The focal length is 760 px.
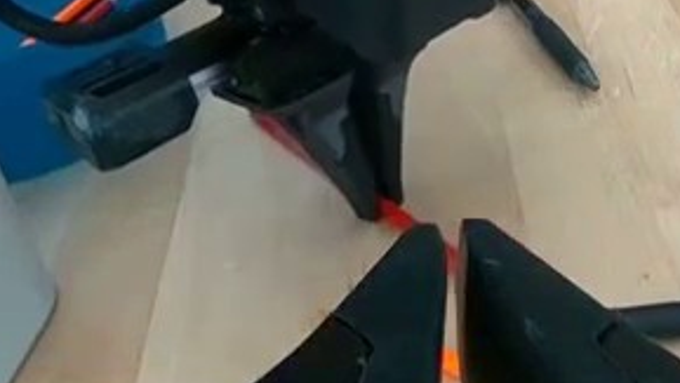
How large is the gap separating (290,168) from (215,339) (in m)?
0.087

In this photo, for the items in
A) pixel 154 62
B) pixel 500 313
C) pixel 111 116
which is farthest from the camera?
pixel 154 62

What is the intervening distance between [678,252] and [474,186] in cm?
8.0

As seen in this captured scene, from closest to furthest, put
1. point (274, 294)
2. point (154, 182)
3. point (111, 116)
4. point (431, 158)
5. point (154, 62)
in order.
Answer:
point (111, 116)
point (154, 62)
point (274, 294)
point (431, 158)
point (154, 182)

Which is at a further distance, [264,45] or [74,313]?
[74,313]

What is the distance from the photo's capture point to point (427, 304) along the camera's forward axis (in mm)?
78

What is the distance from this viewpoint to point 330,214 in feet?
1.015

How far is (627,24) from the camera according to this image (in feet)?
1.183

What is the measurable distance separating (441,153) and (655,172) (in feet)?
0.282

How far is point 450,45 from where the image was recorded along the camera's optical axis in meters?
0.375

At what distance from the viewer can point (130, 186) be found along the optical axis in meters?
0.344

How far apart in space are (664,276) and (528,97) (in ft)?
0.359

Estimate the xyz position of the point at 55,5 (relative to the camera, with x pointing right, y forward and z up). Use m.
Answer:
(-0.178, 0.477, 0.117)

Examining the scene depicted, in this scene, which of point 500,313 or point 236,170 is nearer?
point 500,313

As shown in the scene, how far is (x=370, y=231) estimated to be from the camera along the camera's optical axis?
11.76 inches

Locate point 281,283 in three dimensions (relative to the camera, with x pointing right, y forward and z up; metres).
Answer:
(-0.021, 0.289, -0.033)

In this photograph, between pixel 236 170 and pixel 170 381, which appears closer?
pixel 170 381

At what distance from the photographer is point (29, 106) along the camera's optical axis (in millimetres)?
335

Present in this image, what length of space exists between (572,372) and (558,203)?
23.5 cm

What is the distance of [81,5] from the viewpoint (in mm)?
455

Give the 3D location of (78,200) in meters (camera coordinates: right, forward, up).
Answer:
(-0.115, 0.344, -0.003)

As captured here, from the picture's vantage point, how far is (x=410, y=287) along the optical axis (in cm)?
8.1

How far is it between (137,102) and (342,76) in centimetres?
6.9
